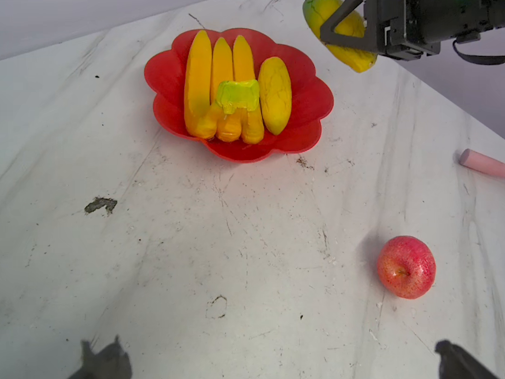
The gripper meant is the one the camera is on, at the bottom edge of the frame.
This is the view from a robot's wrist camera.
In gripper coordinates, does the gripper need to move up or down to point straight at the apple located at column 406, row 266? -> Down
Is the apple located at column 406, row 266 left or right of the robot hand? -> Right
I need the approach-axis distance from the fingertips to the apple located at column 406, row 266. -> 19.4 centimetres
